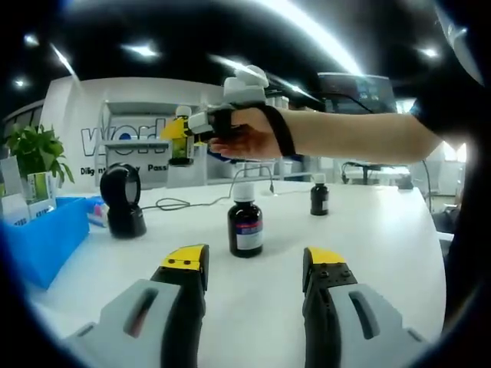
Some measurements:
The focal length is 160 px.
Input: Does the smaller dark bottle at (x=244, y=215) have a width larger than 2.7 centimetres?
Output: Yes
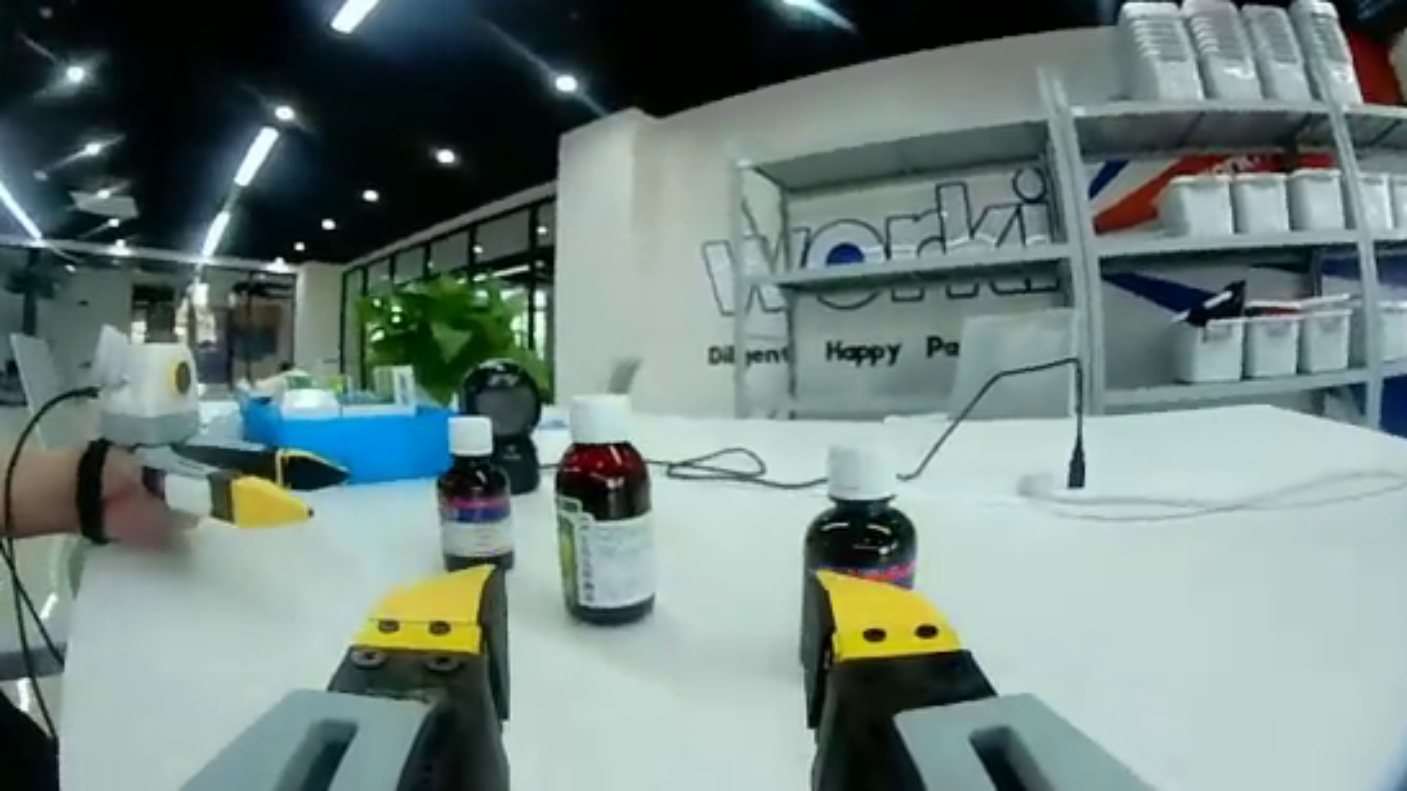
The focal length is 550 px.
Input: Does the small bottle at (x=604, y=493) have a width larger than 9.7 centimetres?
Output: No
